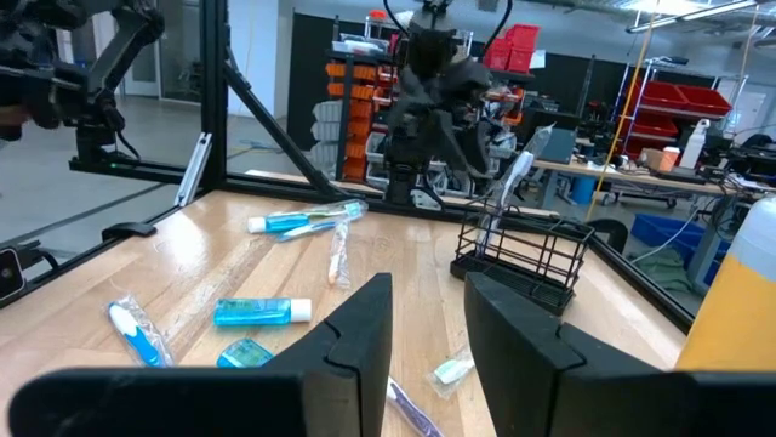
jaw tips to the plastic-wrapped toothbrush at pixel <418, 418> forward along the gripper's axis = 0.13 m.
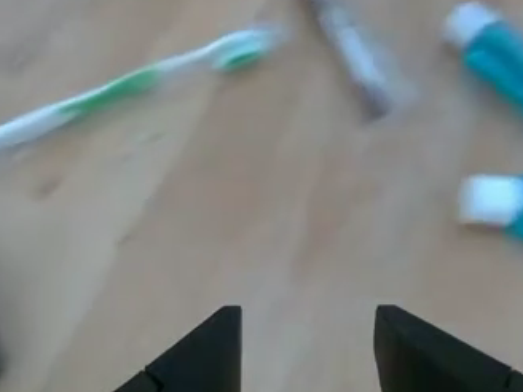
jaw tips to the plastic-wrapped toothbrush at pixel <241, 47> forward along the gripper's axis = 0.22 m.
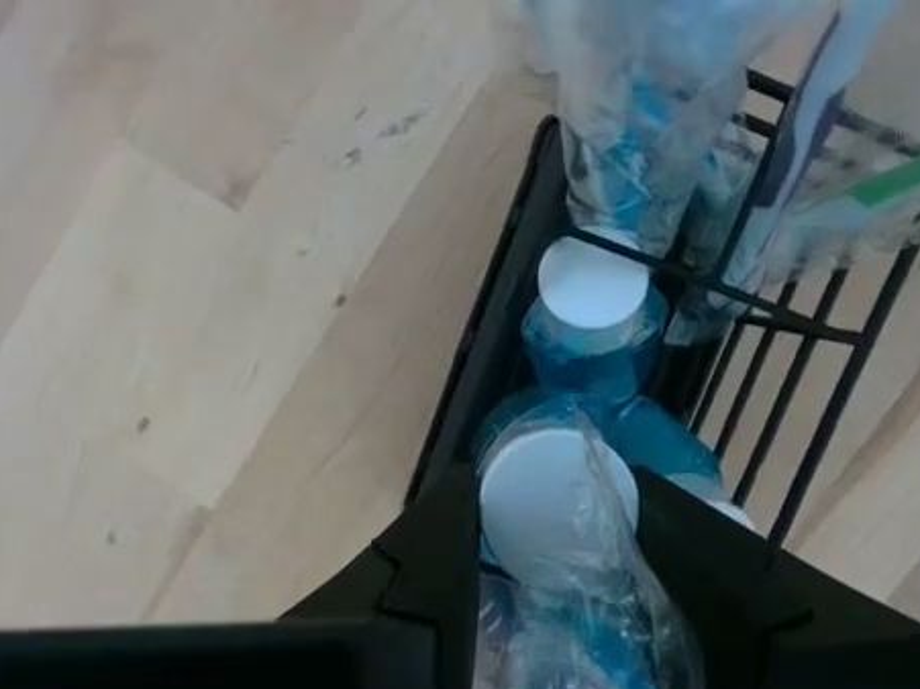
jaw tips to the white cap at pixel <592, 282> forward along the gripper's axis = 0.02 m.
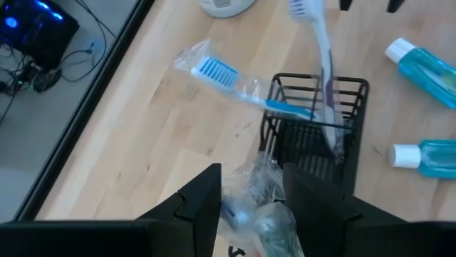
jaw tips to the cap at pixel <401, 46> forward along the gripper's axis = 0.17 m.
